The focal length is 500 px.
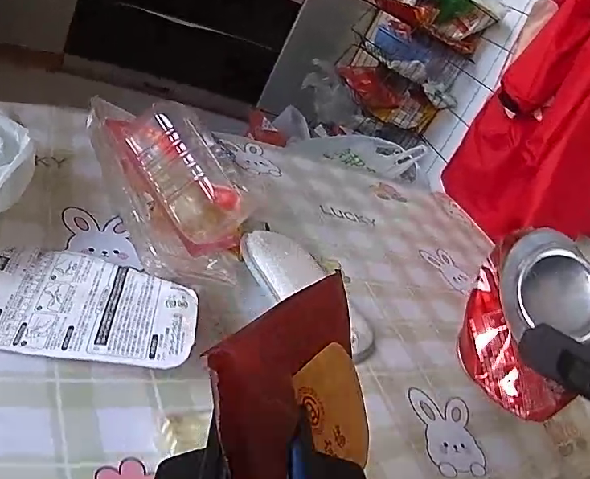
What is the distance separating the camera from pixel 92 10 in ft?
5.892

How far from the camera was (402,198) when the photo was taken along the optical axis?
2.707ft

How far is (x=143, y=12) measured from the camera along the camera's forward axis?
6.104 feet

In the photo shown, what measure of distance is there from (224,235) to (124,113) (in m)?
0.137

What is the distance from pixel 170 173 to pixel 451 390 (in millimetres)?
327

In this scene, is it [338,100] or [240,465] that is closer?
[240,465]

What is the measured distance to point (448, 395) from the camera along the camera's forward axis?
0.442 meters

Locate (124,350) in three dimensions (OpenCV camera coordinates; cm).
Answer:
(-10.3, 6.7, 28.2)

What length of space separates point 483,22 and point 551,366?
1.671 meters

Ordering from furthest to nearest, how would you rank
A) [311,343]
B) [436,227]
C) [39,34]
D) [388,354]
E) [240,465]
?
[39,34] → [436,227] → [388,354] → [311,343] → [240,465]

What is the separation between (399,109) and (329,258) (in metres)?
1.301

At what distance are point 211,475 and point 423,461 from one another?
0.324m

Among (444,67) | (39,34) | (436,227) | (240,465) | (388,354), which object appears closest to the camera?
(240,465)

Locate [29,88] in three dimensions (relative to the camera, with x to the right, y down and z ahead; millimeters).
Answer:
(-1008, -613, 1655)

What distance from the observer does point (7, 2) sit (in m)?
1.646

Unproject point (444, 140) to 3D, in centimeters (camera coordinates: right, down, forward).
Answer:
(53.0, -35.8, 168.3)

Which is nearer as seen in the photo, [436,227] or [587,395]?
[587,395]

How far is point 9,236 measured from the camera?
0.356m

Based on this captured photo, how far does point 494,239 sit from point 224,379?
41.27 inches

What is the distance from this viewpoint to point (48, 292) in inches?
12.38

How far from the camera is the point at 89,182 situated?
1.529ft

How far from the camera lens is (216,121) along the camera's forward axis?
208.4 cm

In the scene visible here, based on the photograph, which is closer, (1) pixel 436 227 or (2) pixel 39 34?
(1) pixel 436 227
